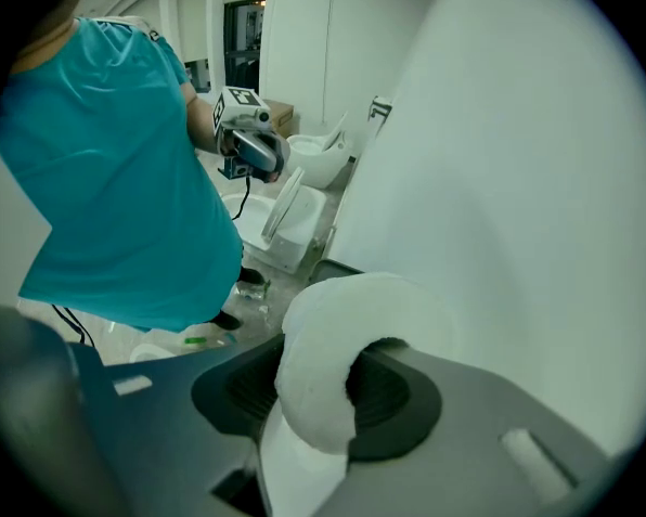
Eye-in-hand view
<question>Tell me the distance between the point at column 436, row 210 and the point at column 319, row 173.
1: 276 centimetres
2: 142 centimetres</question>
<answer>2</answer>
<question>Identify whichever of the point at column 436, row 210 and the point at column 291, row 114 lies farther from the camera.
1: the point at column 436, row 210
2: the point at column 291, row 114</question>
<answer>2</answer>
<question>What distance is the point at column 319, row 173 from the camera at?
1: 280 centimetres
2: 138 centimetres
3: 1156 centimetres
4: 569 centimetres</question>
<answer>2</answer>
<question>Which is further off, the point at column 456, row 289 or the point at column 343, row 339?
1: the point at column 343, row 339
2: the point at column 456, row 289</question>
<answer>2</answer>
